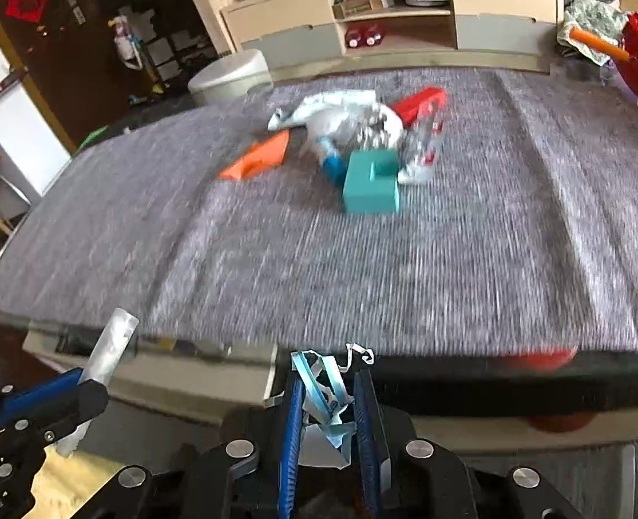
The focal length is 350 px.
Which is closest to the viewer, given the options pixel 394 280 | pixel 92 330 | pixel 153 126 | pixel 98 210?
pixel 394 280

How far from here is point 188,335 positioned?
228mm

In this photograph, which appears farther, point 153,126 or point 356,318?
point 153,126

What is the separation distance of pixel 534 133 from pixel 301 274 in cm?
26.2

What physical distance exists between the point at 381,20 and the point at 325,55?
34.5cm

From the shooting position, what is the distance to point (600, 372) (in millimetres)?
147

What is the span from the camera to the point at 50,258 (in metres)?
0.373

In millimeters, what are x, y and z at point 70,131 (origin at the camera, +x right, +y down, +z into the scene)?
(-1637, -898, 1804)

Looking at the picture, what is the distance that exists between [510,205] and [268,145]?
0.219 meters

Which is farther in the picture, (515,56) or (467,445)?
(515,56)

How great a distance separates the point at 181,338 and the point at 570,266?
0.875ft

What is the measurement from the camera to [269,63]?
4.872 feet

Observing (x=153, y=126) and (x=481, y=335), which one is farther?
(x=153, y=126)

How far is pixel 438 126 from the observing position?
0.309 metres

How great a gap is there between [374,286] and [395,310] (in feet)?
0.073

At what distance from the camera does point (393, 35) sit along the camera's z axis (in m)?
1.456

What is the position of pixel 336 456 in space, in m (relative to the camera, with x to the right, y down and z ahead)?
(0.007, 0.079, 0.126)

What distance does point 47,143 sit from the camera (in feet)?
4.527

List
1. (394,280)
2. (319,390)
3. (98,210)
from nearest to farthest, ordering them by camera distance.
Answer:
(319,390), (394,280), (98,210)

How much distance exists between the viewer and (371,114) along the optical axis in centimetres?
28.2

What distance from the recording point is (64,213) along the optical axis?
1.465 ft

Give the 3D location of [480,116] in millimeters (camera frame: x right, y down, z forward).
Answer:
(165, -153, 320)

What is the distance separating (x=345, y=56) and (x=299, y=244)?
146.4cm
